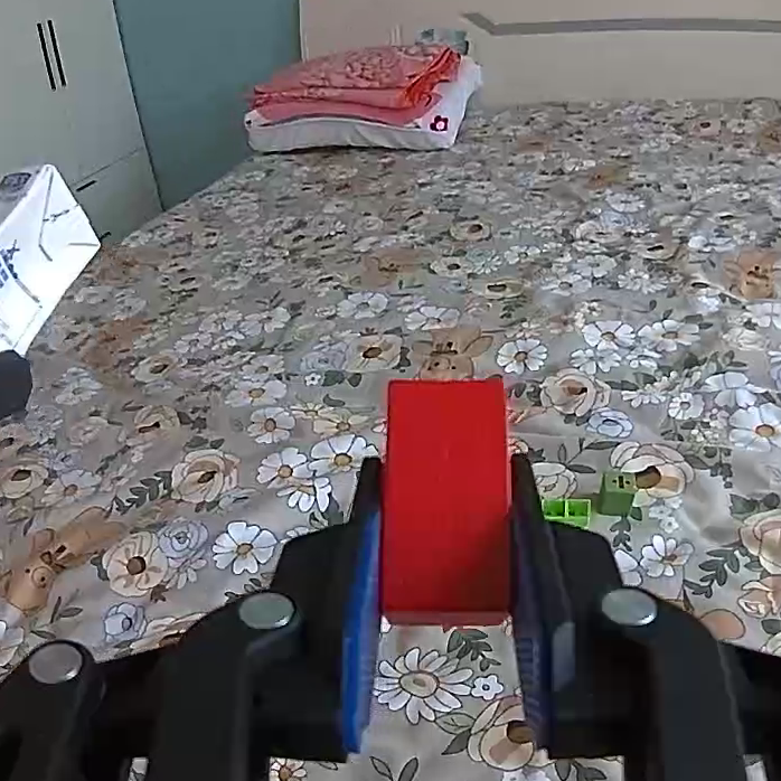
**Question:** What's the minimum gripper opening that fits around the red block (metres)?
**Answer:** Looks like 0.020 meters.

**Question:** Measure how far the red block at column 447, row 478 and the floral bedspread at column 732, row 306 are from each other. (in metres)
**Answer:** Straight line: 0.895 meters.

**Question:** Which is farther away in this picture, the floral bedspread or the red block?
**Answer:** Farther: the floral bedspread

